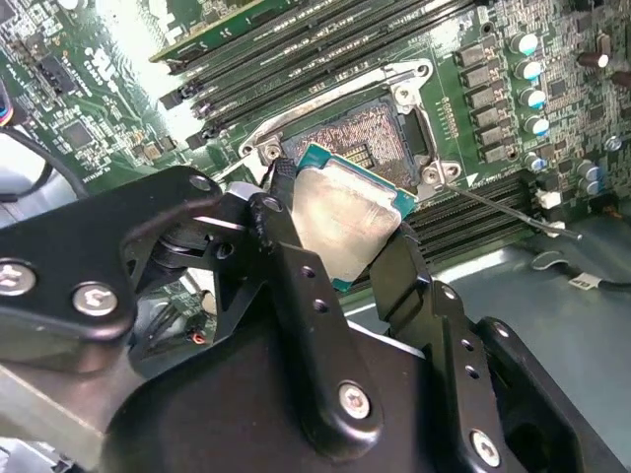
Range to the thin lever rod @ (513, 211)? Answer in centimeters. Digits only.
22
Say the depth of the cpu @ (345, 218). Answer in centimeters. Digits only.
14
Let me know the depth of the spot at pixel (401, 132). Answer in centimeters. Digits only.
20
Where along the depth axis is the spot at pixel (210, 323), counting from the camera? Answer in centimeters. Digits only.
27
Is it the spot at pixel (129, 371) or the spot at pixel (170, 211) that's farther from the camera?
spot at pixel (170, 211)
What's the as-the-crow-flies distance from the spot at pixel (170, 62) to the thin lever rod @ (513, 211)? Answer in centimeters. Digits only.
19
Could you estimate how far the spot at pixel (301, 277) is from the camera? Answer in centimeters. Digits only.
8
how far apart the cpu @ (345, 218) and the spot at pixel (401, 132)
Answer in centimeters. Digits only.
8
